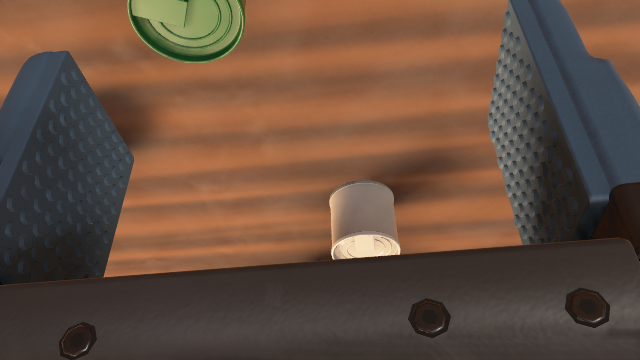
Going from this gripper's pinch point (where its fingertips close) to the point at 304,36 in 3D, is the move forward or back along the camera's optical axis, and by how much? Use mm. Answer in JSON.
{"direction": "forward", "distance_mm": 179}

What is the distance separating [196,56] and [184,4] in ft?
0.097

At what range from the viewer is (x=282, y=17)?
0.298m

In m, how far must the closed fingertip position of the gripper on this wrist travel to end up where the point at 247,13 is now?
0.183

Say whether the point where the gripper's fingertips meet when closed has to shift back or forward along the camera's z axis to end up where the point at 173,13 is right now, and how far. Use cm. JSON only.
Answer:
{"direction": "forward", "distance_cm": 11.0}

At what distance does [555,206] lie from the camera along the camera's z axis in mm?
91

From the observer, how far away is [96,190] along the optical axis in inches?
4.94

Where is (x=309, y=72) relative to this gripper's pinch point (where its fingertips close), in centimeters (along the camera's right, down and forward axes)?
(0.0, -4.4, 19.9)

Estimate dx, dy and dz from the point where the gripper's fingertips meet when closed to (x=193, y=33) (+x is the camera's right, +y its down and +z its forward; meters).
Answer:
(-0.053, -0.047, 0.121)

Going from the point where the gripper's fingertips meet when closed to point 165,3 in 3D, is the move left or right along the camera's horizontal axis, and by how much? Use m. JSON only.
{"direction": "left", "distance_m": 0.062}

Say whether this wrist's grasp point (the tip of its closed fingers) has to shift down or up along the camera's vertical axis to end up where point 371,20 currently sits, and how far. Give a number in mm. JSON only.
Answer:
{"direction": "up", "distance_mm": 67}

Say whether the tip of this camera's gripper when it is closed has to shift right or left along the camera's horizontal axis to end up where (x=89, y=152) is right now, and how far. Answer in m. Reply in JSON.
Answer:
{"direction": "left", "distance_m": 0.047}

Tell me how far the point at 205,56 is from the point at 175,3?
3.1 cm

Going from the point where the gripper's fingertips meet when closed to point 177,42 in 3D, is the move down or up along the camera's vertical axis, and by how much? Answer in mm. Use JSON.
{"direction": "up", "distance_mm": 43}

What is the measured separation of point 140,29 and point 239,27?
0.045m

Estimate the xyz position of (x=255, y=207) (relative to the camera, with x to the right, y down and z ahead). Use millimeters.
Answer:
(-53, 22, 438)

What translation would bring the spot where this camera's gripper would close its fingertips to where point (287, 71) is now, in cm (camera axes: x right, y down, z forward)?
(-1.4, -4.4, 19.8)

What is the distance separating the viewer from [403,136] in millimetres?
375

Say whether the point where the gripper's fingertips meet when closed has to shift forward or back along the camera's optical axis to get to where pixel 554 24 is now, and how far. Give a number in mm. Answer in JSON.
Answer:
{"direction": "back", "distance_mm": 28}

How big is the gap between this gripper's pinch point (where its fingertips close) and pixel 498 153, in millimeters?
52
